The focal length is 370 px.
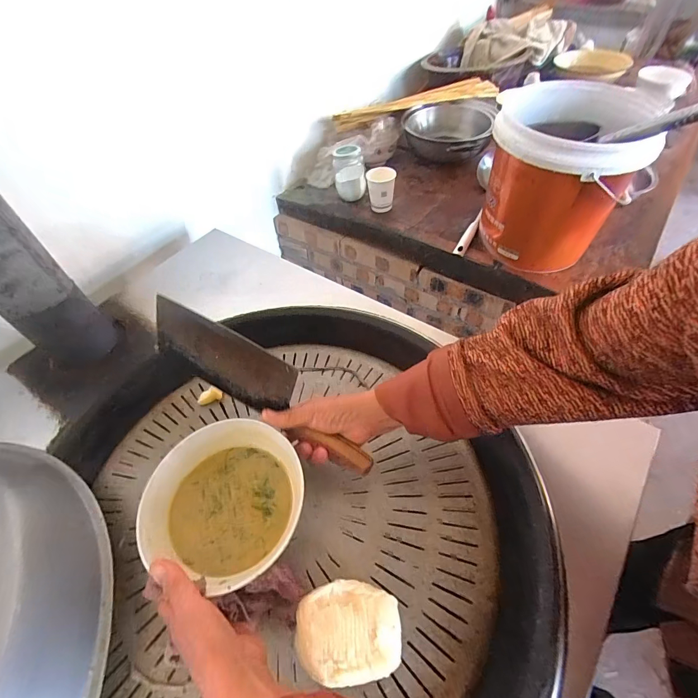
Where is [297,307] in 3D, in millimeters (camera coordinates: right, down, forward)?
(-90, -73, 642)

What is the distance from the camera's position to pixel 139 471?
0.511 meters

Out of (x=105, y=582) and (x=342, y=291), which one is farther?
(x=342, y=291)

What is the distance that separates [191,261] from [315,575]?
0.578 metres

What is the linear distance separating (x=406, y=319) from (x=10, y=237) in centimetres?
53.8

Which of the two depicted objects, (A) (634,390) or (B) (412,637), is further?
(B) (412,637)

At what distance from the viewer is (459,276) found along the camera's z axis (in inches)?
32.96

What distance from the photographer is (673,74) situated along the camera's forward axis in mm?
1142

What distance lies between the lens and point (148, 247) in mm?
799

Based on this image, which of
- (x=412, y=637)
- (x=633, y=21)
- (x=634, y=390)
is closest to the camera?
(x=634, y=390)

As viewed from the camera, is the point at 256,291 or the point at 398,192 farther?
the point at 398,192

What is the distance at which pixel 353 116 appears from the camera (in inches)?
40.39

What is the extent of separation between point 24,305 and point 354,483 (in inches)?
19.46

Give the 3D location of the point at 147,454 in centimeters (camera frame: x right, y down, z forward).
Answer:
(-28.8, 15.1, 52.5)

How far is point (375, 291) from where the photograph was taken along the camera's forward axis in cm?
102.6

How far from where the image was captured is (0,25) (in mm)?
379

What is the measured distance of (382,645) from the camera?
33.5cm

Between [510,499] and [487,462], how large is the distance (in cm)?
5.0

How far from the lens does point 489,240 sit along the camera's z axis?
79.1 cm

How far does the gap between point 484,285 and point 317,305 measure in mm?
402

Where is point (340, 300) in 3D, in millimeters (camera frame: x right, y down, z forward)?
(-14, -84, 633)

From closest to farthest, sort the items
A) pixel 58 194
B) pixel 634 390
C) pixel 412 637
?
pixel 634 390
pixel 412 637
pixel 58 194

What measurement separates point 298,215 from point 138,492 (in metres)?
0.796
